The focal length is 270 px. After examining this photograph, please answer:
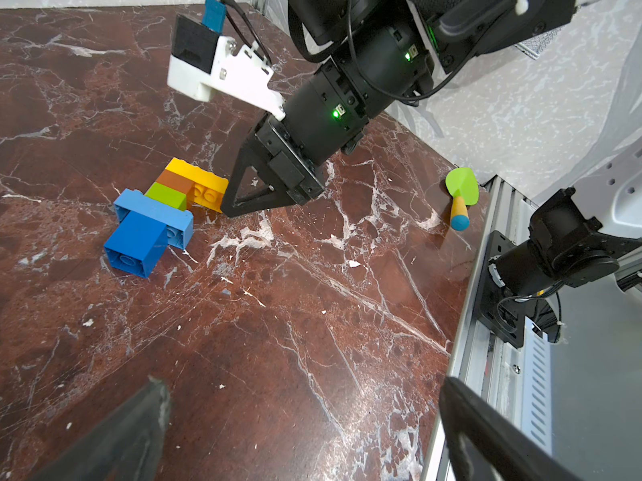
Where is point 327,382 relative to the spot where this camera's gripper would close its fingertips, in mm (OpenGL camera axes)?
(11, -74, -157)

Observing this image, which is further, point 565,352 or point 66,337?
point 565,352

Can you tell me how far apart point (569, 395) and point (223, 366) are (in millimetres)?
433

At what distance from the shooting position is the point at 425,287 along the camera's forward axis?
0.369 meters

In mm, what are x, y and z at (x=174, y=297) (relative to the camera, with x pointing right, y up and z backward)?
(-132, -48, -235)

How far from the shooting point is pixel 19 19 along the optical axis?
33.1 cm

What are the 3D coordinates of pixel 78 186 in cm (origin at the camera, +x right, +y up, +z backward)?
(-24.0, 5.0, -25.1)

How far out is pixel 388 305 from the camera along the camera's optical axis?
32.9cm

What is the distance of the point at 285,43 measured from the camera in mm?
608

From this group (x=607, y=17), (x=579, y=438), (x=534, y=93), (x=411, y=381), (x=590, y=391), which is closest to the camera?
(x=411, y=381)

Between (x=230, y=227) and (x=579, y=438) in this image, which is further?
(x=579, y=438)

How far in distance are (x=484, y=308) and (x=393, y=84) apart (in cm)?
30.9

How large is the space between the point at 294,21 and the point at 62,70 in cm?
33.6

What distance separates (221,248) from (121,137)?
0.584ft

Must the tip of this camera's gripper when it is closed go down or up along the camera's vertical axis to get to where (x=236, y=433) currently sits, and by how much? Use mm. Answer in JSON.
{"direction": "down", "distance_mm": 89}

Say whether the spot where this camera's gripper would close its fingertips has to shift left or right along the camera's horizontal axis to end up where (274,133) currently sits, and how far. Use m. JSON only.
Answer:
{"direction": "left", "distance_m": 0.027}

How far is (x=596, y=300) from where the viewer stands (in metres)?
0.525

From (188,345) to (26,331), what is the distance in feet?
0.365

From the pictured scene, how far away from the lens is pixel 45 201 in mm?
232

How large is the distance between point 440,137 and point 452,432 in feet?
2.290

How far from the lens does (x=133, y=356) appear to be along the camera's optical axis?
0.662ft

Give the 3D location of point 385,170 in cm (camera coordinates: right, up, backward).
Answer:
(11.3, 11.7, -48.7)

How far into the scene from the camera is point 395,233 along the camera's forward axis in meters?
0.405

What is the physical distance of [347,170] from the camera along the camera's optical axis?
441 millimetres

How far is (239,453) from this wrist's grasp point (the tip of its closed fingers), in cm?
15.4

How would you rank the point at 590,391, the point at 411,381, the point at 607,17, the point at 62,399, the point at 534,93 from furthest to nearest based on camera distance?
the point at 534,93
the point at 607,17
the point at 590,391
the point at 411,381
the point at 62,399

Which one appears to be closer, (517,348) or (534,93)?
(517,348)
